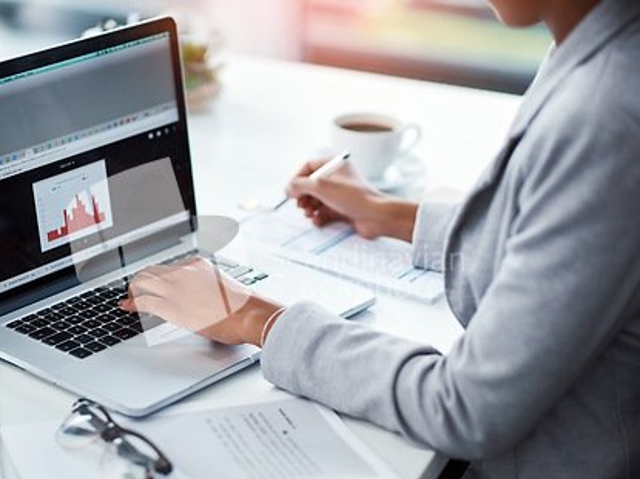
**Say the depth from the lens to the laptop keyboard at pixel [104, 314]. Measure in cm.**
~159.4 centimeters.

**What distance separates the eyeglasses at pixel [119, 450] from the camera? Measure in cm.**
~139.1 centimeters.

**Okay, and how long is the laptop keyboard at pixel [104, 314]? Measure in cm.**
~27.3 centimeters.

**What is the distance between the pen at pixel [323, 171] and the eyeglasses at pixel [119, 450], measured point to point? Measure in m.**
~0.586 meters.

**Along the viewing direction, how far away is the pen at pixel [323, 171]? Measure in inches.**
~73.3 inches.

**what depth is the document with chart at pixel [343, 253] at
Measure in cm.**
~177.0 centimeters.

